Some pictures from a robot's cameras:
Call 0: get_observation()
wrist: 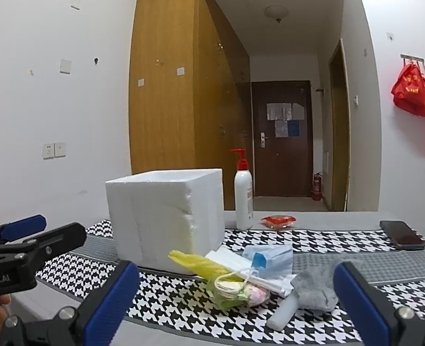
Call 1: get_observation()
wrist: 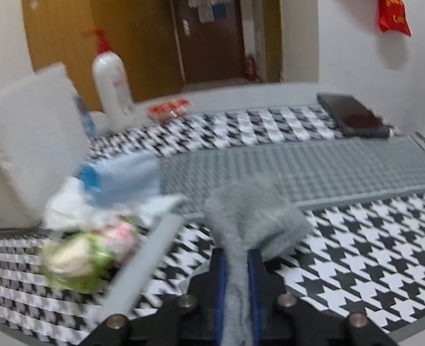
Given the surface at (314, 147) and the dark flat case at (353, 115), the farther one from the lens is the dark flat case at (353, 115).
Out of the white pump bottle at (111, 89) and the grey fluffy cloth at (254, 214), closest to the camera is the grey fluffy cloth.
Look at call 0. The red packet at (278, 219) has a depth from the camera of fifty-six centimetres.
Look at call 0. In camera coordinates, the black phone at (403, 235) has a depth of thirty-nine centimetres.
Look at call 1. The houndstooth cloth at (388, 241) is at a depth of fourteen centimetres.
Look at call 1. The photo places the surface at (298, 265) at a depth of fifteen centimetres.
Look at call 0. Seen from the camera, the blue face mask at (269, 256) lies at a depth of thirty centimetres.
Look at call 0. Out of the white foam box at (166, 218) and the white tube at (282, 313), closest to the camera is the white tube.
